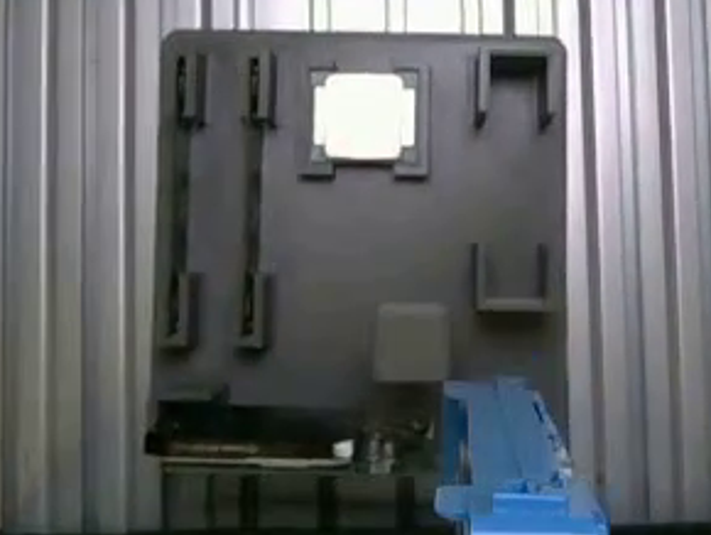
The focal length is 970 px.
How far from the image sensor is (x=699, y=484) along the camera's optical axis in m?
0.479

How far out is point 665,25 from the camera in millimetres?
487

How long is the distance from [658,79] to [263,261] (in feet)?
0.732

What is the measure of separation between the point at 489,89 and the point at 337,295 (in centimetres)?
12.9

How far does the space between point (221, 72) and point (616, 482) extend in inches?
11.29

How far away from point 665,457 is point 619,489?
0.029 metres

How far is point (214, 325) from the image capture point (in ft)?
1.593

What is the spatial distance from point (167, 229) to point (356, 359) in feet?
0.369

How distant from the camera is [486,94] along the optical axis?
0.448 meters

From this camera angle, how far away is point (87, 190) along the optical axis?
0.506 m

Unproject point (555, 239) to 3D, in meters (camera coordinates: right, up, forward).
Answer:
(0.100, 0.014, 0.477)

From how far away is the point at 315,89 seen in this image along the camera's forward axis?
482 millimetres

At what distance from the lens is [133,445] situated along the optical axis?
49.8 cm

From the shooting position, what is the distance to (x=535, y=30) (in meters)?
0.491

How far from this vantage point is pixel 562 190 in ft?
1.573

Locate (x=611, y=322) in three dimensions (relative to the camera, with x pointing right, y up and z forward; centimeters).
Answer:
(13.0, -2.8, 48.3)

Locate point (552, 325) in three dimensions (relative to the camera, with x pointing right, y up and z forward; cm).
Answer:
(9.9, -2.9, 48.0)

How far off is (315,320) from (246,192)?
2.84 inches
